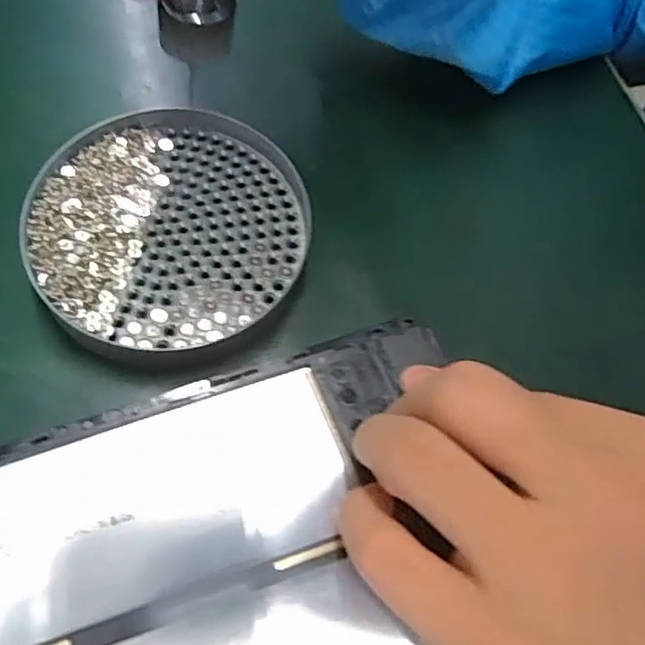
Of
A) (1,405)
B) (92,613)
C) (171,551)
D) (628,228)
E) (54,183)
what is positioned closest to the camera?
(1,405)

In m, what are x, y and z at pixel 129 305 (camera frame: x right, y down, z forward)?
(-0.077, -0.008, 0.230)

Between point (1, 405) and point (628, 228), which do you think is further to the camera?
point (628, 228)

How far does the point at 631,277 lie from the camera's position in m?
0.303

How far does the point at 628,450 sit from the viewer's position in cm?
16.0

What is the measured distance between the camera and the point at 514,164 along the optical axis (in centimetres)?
31.8

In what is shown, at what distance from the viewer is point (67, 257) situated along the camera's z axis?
0.228 m

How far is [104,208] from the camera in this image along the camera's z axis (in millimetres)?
242

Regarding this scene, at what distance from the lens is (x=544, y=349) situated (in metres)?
0.304

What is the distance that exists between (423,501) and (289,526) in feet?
1.012

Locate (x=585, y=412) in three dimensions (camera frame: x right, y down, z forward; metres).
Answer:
(0.063, 0.021, 0.174)

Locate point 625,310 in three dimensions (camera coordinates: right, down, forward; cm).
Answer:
(12.6, -0.8, 30.0)

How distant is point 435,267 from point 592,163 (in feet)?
0.278

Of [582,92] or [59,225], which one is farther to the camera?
[582,92]

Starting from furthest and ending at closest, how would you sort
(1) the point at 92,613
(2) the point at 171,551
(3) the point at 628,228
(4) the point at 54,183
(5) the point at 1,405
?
(2) the point at 171,551, (1) the point at 92,613, (3) the point at 628,228, (4) the point at 54,183, (5) the point at 1,405

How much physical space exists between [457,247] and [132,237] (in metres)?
0.161

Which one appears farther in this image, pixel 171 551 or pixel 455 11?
pixel 171 551

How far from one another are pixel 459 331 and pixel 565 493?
6.29 inches

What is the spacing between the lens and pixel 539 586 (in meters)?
0.153

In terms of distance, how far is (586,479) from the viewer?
0.156 meters

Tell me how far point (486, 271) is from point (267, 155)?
0.397 feet

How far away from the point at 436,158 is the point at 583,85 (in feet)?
0.236

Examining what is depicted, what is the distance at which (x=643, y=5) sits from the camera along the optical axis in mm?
304
